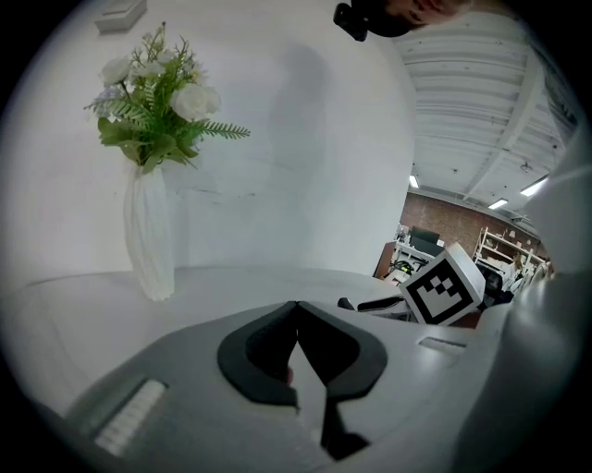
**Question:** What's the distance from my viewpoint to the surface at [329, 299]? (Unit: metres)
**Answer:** 0.283

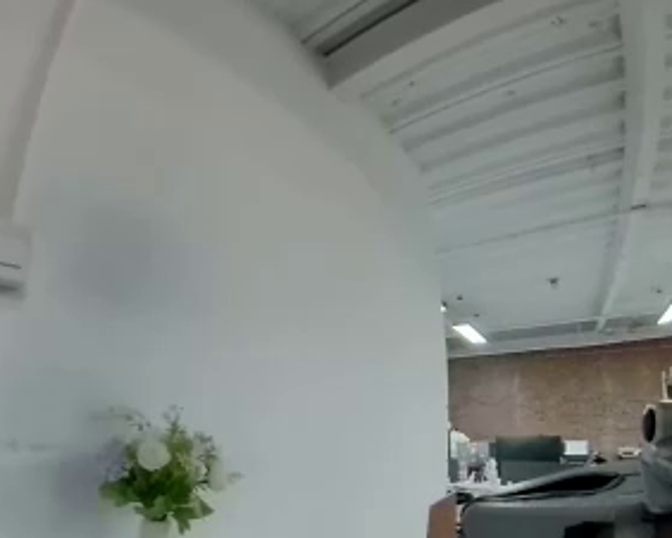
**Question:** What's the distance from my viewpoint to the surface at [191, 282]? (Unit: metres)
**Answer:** 0.649

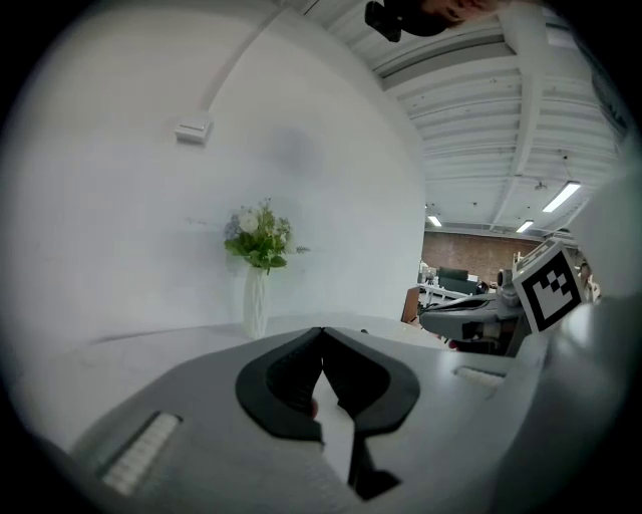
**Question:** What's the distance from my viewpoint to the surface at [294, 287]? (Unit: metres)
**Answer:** 0.561

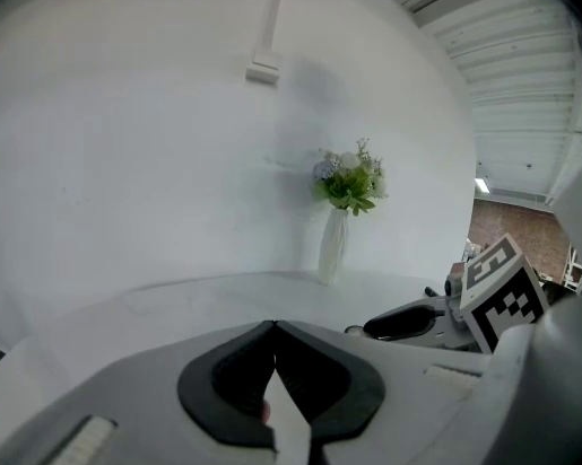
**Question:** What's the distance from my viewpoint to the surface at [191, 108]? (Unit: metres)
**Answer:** 0.322

